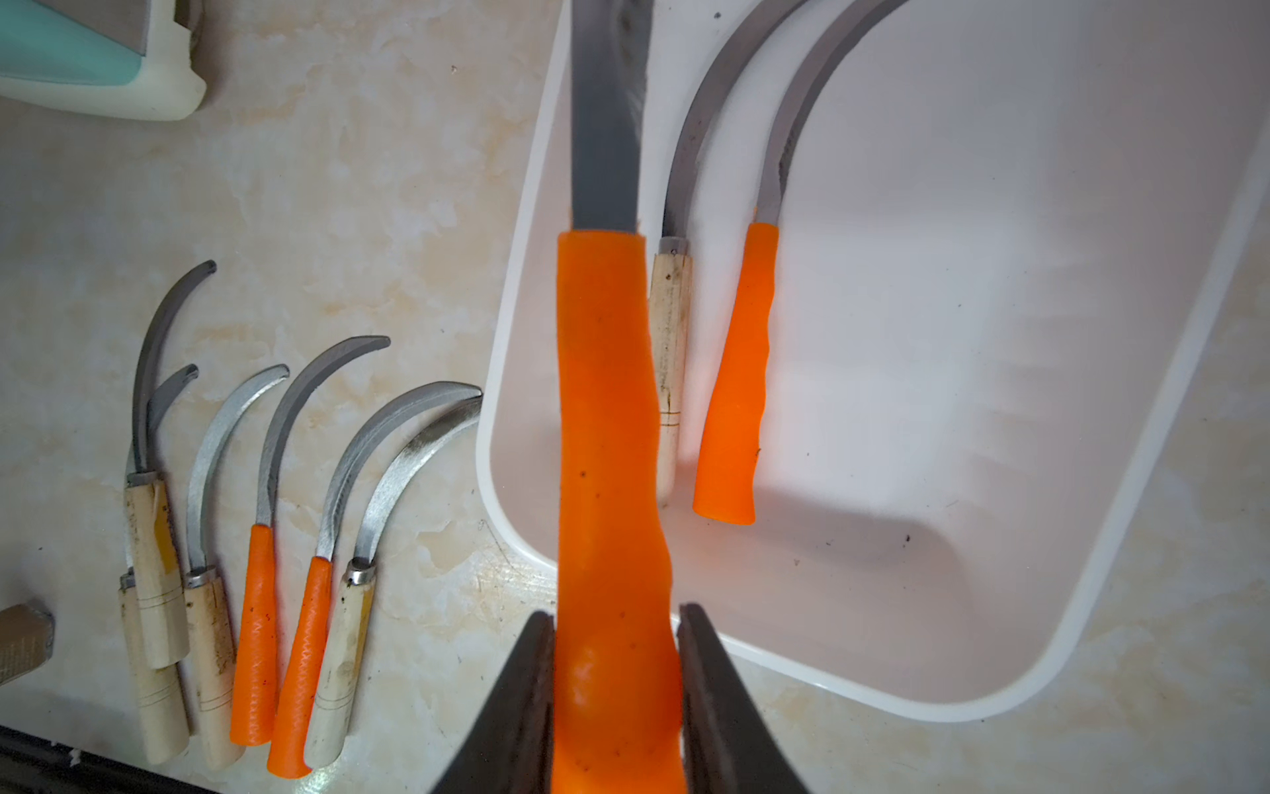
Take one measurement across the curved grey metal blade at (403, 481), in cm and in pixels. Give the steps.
Physical span: about 12.9 cm
Edges: (354, 548), (465, 399)
Apparent span = sqrt((465 - 354)^2 + (548 - 399)^2) = 186 px
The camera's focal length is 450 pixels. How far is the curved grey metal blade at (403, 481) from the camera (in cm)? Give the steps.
Distance from the camera = focal length * physical span / apparent span = 450 * 12.9 / 186 = 31.2 cm
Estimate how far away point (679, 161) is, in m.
0.24
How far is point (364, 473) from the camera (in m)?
0.31
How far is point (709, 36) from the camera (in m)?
0.24
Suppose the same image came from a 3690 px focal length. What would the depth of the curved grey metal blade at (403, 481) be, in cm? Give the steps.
Distance from the camera = focal length * physical span / apparent span = 3690 * 12.9 / 186 = 255.9 cm
